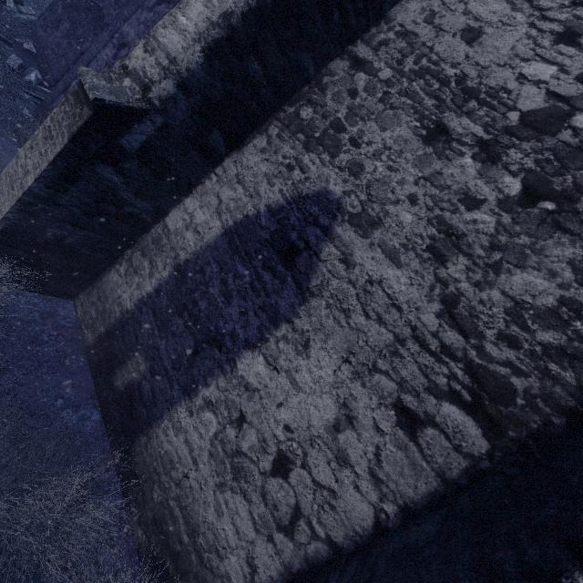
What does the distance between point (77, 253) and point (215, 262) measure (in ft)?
5.56

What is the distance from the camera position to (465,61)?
8.34 ft

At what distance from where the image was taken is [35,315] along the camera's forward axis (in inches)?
130

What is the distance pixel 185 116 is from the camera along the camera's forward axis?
2824mm

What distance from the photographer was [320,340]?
2438 mm

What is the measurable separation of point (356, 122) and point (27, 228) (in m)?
3.38

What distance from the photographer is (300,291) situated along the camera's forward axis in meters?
2.62

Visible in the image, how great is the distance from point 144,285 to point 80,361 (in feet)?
3.74

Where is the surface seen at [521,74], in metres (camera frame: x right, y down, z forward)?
(1.84, -1.74, 2.33)

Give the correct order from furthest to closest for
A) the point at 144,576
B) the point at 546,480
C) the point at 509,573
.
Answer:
the point at 144,576 → the point at 546,480 → the point at 509,573

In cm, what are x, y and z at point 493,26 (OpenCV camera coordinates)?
(174, -229, 252)

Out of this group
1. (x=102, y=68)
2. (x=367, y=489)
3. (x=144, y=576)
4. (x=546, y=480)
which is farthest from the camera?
(x=102, y=68)

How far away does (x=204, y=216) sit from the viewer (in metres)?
3.29

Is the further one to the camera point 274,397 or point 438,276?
point 274,397

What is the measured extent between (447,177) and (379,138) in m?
0.73

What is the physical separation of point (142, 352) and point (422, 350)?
109 inches

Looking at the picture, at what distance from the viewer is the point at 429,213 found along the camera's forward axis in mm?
2344

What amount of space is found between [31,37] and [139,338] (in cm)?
1136

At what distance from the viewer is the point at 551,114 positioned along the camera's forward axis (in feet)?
7.14

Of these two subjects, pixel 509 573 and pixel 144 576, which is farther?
pixel 144 576

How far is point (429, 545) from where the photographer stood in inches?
59.4

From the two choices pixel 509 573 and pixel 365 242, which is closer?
pixel 509 573

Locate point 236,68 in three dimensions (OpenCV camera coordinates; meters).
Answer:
(-0.52, -2.08, 2.72)
